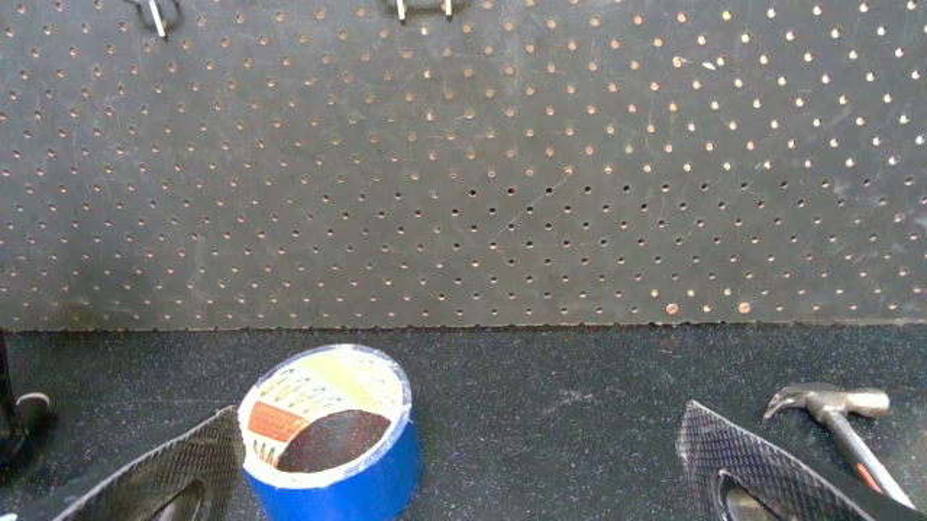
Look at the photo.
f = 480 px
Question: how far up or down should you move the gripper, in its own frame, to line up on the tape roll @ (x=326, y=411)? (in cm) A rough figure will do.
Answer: The gripper should go 15 cm down.

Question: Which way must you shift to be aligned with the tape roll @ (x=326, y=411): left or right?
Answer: Going by the photo, left.

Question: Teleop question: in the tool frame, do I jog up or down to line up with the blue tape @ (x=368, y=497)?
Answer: Move the gripper down.

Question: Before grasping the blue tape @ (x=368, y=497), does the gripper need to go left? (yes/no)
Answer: yes

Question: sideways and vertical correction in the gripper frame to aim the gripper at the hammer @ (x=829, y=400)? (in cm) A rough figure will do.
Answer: Move 21 cm to the right and 12 cm down.

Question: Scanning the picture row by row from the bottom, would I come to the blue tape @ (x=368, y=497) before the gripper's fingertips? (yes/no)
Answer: Yes.

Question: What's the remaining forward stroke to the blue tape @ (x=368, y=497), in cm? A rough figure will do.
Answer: 7 cm forward.

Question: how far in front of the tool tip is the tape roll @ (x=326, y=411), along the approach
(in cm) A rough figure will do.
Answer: It's 14 cm.

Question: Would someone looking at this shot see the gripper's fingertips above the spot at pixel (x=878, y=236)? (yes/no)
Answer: No.

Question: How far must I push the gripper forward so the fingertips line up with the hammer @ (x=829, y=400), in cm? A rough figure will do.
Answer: About 13 cm.

